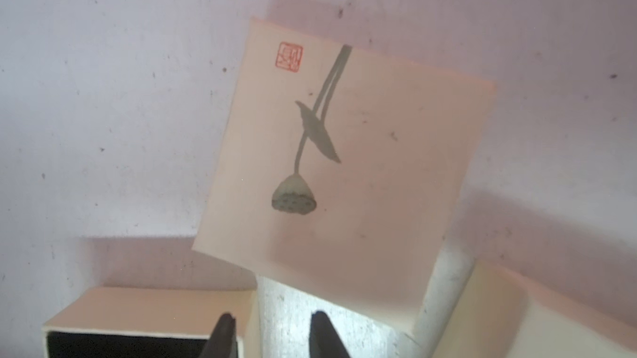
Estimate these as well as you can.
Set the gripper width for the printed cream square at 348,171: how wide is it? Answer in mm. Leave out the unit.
86
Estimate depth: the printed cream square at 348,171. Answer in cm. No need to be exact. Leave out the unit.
11
